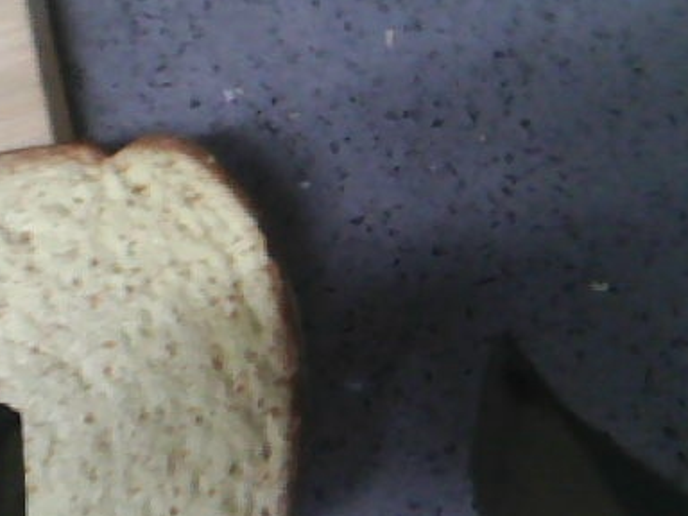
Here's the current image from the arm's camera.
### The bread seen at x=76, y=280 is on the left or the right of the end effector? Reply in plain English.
To reach the bread seen at x=76, y=280, the hand has to go left.

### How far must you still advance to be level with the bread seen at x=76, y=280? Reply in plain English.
In the pointing direction, the distance still to close between the jaws and the bread seen at x=76, y=280 is 7.8 centimetres.

